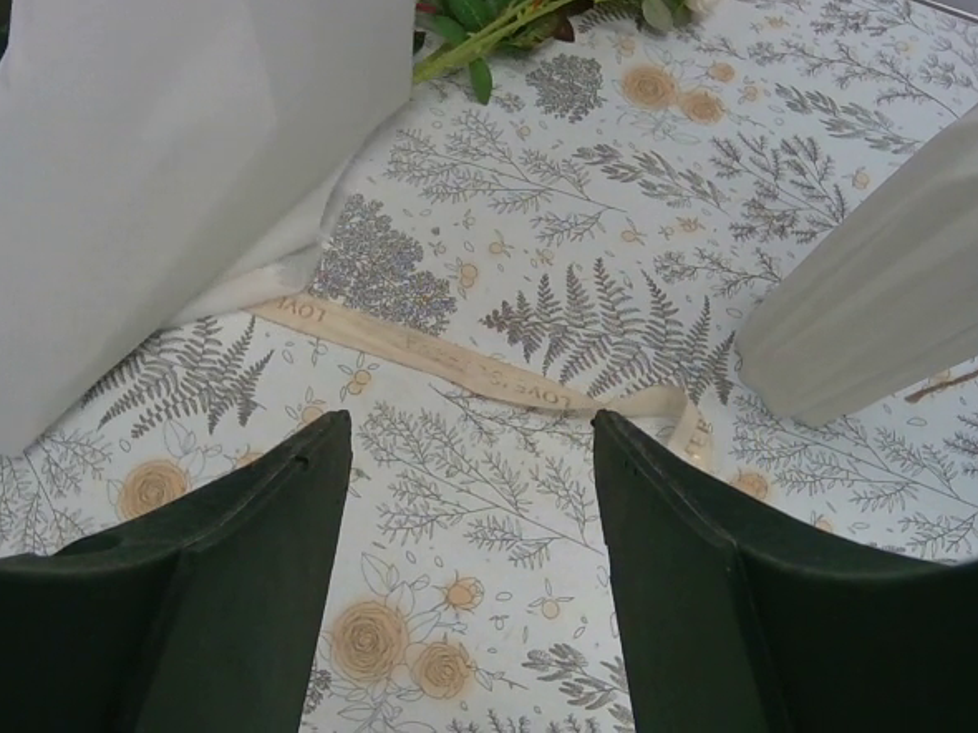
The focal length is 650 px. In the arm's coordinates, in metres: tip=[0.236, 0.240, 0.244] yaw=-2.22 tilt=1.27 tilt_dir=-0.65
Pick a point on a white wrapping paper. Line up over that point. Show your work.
White wrapping paper: at (186, 93)
Spot straight below the gripper: (478, 536)
Gap right in the image ≈ -0.140 m
Gap up in the image ≈ 0.191 m
Image right, in the arm's axes = (cos(yaw), sin(yaw)) = (cos(-2.22), sin(-2.22)) = (-0.605, -0.797)
Image up, in the arm's axes = (-sin(yaw), cos(yaw)) = (0.797, -0.605)
Move = gap right × image right + gap up × image up = -0.140 × (-0.605, -0.797) + 0.191 × (0.797, -0.605) = (0.237, -0.004) m
New position = tip + move = (0.236, 0.240) + (0.237, -0.004) = (0.473, 0.236) m
Length of the move = √(0.237² + (-0.004)²) = 0.237 m
Lined up before the move (within 0.02 m)? 0.237 ≥ 0.02, so no
